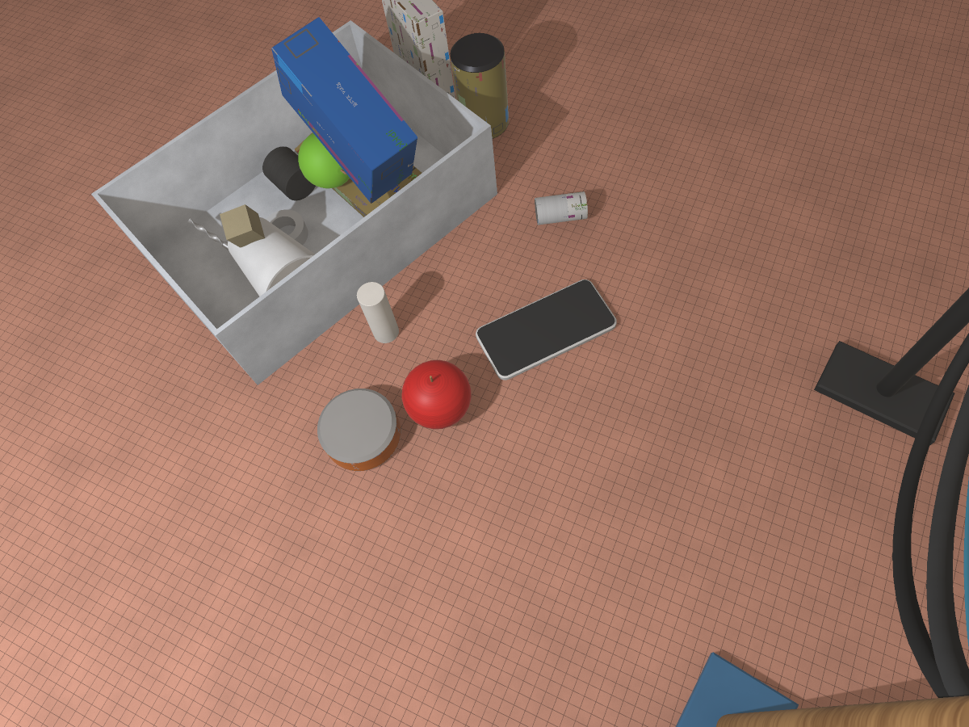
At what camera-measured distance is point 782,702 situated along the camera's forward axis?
0.649m

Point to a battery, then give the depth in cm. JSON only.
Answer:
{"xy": [561, 208], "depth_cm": 88.7}

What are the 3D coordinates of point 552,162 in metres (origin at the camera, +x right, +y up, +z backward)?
(0.089, 0.261, -0.957)

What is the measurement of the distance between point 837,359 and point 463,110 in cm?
49.9

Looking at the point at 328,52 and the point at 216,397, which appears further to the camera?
the point at 216,397

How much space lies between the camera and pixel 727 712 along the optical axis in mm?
648

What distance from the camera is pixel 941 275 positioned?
2.757 feet

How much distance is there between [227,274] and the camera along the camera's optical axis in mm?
915

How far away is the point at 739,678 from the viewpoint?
66.0 centimetres

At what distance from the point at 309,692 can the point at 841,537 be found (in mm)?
535

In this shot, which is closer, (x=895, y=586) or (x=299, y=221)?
(x=895, y=586)

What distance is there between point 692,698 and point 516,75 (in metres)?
0.808

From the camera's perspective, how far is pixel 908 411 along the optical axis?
0.757 meters

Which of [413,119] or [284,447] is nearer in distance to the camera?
[284,447]

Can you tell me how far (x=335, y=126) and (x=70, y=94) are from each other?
1.909ft

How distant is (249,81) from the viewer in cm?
106.8

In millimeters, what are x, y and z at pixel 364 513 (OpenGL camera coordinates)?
(-125, -157, -769)

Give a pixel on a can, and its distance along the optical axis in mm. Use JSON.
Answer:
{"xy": [358, 430], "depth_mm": 774}

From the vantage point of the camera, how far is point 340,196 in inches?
37.64
